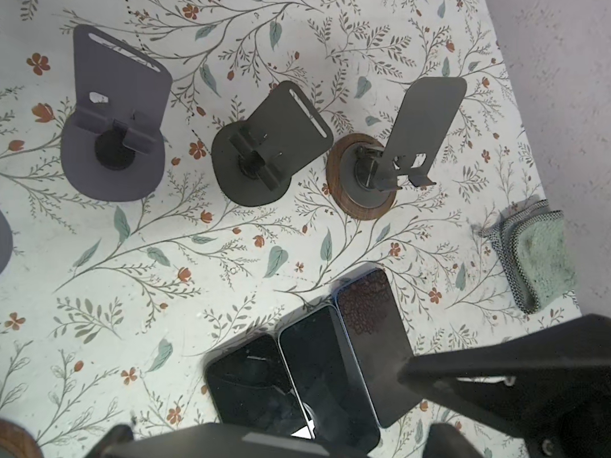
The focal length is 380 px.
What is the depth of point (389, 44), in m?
0.46
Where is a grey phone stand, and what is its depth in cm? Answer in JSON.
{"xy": [111, 139], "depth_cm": 31.2}
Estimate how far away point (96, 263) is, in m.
0.31
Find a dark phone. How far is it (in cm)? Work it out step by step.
Location: (248, 379)
Edges: (216, 411), (291, 383)
Span in pixels = √((291 − 216)² + (411 − 383)²) = 80 px
True span ≈ 6.9 cm
Depth = focal length × true span ÷ span in pixels = 380 × 6.9 ÷ 80 = 32.8 cm
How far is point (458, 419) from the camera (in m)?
0.43
